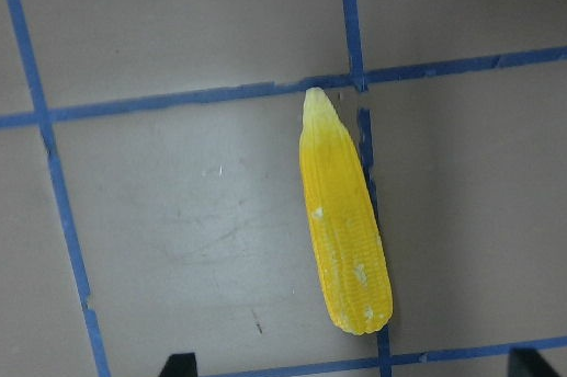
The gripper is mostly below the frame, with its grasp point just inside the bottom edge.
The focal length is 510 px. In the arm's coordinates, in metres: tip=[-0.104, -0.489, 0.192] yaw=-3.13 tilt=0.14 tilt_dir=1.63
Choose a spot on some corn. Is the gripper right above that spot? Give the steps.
Corn: at (348, 251)
Spot straight below the gripper: (325, 198)
Error right in the picture ≈ 0.016 m
Error up in the picture ≈ -0.037 m
Picture right, in the arm's axes = (cos(yaw), sin(yaw)) = (cos(-3.13), sin(-3.13)) = (-1.000, -0.012)
Picture up, in the arm's axes = (-sin(yaw), cos(yaw)) = (0.012, -1.000)
Move = error right · picture right + error up · picture up = 0.016 · (-1.000, -0.012) + (-0.037) · (0.012, -1.000) = (-0.016, 0.037) m
New position = tip + move = (-0.104, -0.489) + (-0.016, 0.037) = (-0.120, -0.452) m
Length of the move = √((-0.016)² + 0.037²) = 0.040 m
Lined up (within 0.02 m)? 0.040 ≥ 0.02, so no
